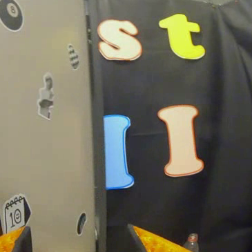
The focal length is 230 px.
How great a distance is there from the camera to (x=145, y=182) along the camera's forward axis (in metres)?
0.794

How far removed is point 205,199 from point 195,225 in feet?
0.424

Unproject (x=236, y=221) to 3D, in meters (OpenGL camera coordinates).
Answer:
(0.476, -0.427, -0.771)

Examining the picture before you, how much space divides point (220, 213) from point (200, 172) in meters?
0.218

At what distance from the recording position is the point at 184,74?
2.815ft

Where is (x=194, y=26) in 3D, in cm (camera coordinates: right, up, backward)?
(32.7, 50.6, -89.6)

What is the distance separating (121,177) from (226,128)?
0.459m

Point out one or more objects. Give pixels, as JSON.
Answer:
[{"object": "pale cabinet door", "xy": [24, 150]}]

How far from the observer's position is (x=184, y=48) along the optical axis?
2.871 ft

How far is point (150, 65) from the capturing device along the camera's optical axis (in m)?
0.845

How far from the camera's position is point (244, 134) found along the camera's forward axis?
2.641ft

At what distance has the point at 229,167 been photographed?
80.7 centimetres

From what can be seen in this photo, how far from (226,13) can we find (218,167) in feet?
2.602

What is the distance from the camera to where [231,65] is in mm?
852

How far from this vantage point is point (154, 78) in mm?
840
